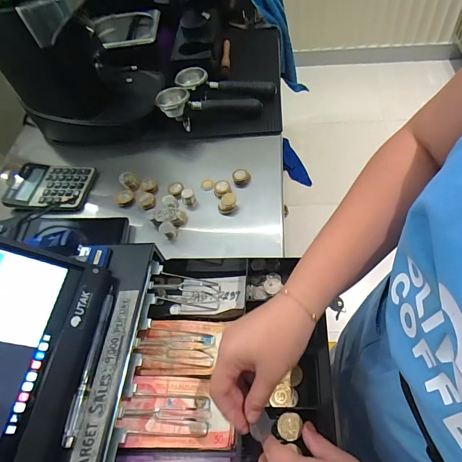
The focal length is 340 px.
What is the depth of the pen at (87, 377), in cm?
36.3
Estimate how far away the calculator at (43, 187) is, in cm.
64.7
